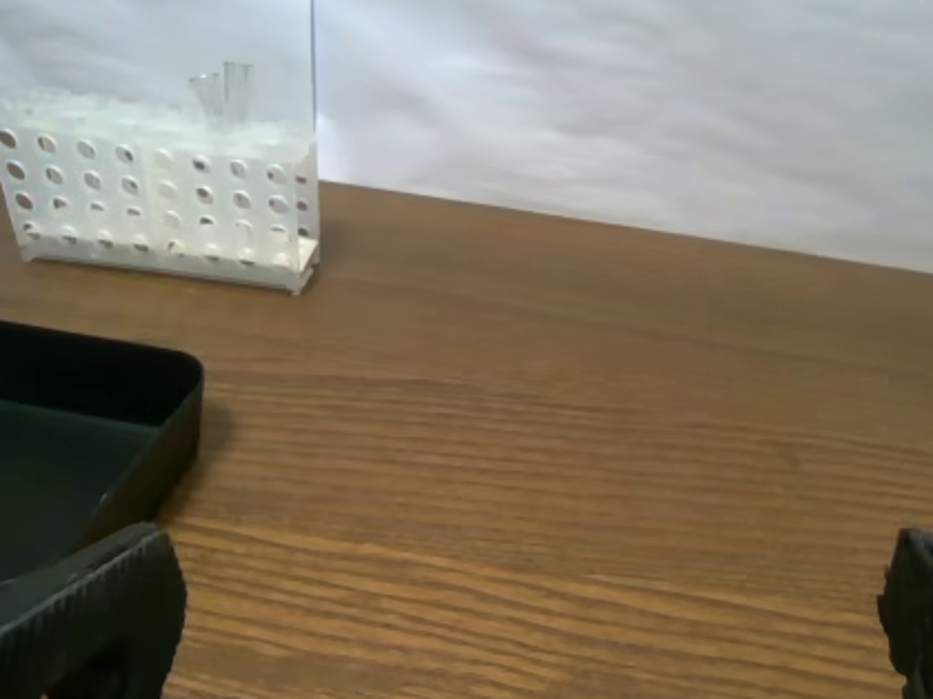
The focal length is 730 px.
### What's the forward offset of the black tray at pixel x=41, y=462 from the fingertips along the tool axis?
Looks like 18 cm.

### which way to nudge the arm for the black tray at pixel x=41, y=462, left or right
The black tray at pixel x=41, y=462? left.

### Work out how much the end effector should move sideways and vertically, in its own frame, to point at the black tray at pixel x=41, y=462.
Move the gripper 22 cm to the left and 12 cm down.

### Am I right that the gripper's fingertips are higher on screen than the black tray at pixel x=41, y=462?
No.

